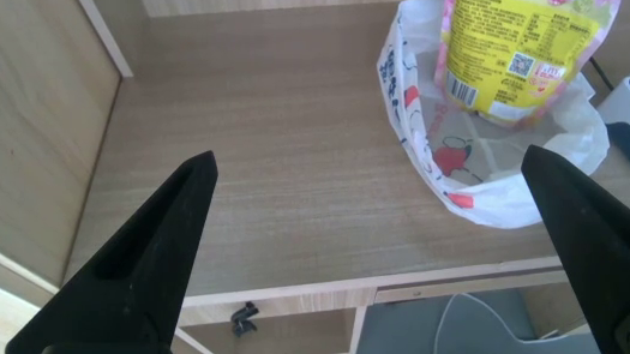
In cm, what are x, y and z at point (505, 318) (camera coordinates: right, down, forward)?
(50.9, 37.7, 102.7)

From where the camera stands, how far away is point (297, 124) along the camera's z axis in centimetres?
50.0

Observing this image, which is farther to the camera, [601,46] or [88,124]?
[601,46]

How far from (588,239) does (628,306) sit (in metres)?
0.018

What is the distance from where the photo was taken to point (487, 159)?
18.01 inches

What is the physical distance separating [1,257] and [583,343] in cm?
120.7

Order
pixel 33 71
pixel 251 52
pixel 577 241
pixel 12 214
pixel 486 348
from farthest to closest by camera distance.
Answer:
1. pixel 486 348
2. pixel 251 52
3. pixel 33 71
4. pixel 12 214
5. pixel 577 241

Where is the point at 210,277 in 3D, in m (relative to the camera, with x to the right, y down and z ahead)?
(-0.100, 0.098, 0.389)

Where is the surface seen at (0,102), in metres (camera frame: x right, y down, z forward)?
(-0.257, -0.061, 0.337)

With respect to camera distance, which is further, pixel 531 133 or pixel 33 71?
pixel 531 133

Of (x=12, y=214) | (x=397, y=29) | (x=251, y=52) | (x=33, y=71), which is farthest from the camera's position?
(x=251, y=52)

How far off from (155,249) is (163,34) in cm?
59.9

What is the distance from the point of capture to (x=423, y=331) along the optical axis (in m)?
1.014

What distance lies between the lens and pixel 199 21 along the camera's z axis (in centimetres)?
62.6

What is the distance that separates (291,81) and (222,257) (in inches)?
10.37

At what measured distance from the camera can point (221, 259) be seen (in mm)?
399

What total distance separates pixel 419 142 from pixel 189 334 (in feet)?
1.510

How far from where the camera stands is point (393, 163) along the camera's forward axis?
462 mm

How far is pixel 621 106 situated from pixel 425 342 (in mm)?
751

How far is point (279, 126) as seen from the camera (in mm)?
498

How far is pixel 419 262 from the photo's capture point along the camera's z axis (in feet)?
1.281

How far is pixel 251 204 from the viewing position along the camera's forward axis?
1.428ft

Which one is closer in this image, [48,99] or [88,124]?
[48,99]
